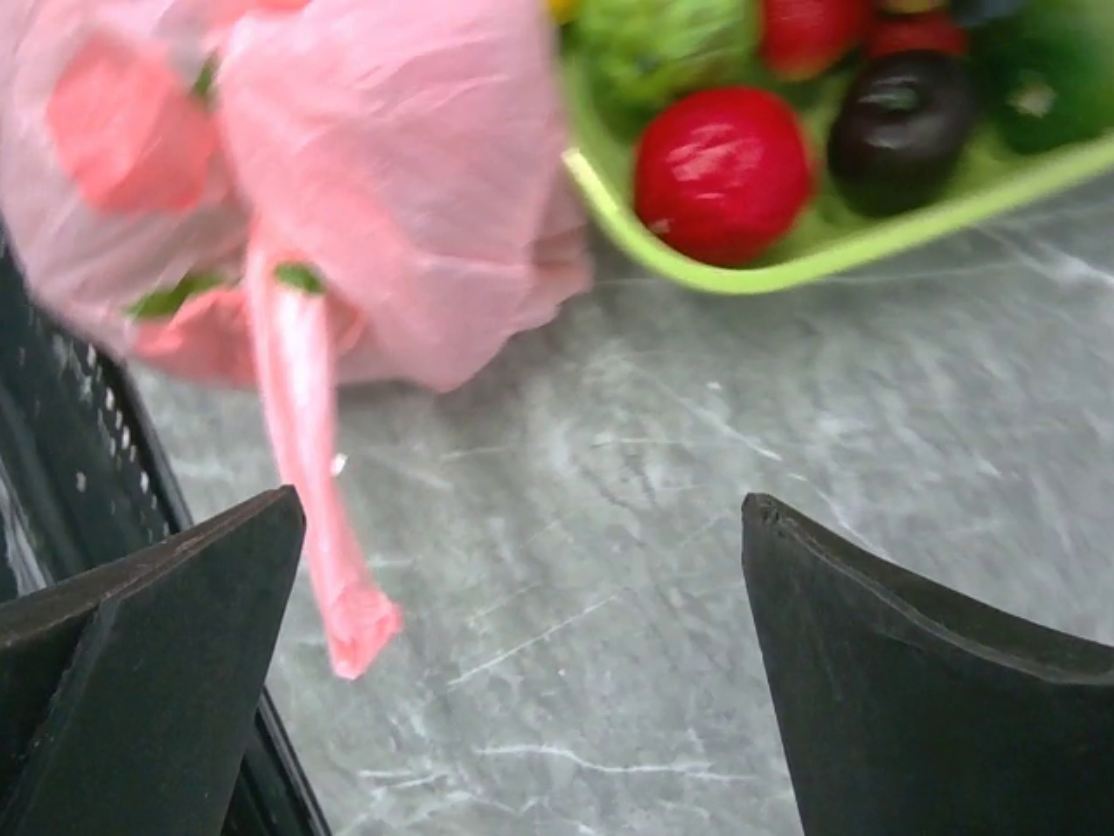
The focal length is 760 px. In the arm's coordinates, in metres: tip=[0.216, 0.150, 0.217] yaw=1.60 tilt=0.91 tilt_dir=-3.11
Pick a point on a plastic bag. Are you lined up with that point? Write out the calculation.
Plastic bag: at (267, 161)
Where the gripper would land, going straight down: (539, 473)
Error right in the image ≈ -0.075 m
Error up in the image ≈ 0.094 m
Image right, in the arm's axes = (cos(yaw), sin(yaw)) = (cos(1.60), sin(1.60)) = (-0.029, 1.000)
Image up, in the arm's axes = (-sin(yaw), cos(yaw)) = (-1.000, -0.029)
Move = error right × image right + error up × image up = -0.075 × (-0.029, 1.000) + 0.094 × (-1.000, -0.029) = (-0.092, -0.078) m
Goal = tip + move = (0.216, 0.150) + (-0.092, -0.078) = (0.124, 0.072) m
Length of the move = √((-0.092)² + (-0.078)²) = 0.121 m
Lined up (within 0.02 m)? 0.121 ≥ 0.02, so no
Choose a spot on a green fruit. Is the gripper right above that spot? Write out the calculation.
Green fruit: at (667, 47)
Where the gripper would land, going straight down: (539, 473)
Error right in the image ≈ 0.051 m
Error up in the image ≈ 0.168 m
Image right, in the arm's axes = (cos(yaw), sin(yaw)) = (cos(1.60), sin(1.60)) = (-0.029, 1.000)
Image up, in the arm's axes = (-sin(yaw), cos(yaw)) = (-1.000, -0.029)
Move = error right × image right + error up × image up = 0.051 × (-0.029, 1.000) + 0.168 × (-1.000, -0.029) = (-0.169, 0.046) m
Goal = tip + move = (0.216, 0.150) + (-0.169, 0.046) = (0.047, 0.196) m
Length of the move = √((-0.169)² + 0.046²) = 0.175 m
Lined up (within 0.02 m)? 0.175 ≥ 0.02, so no
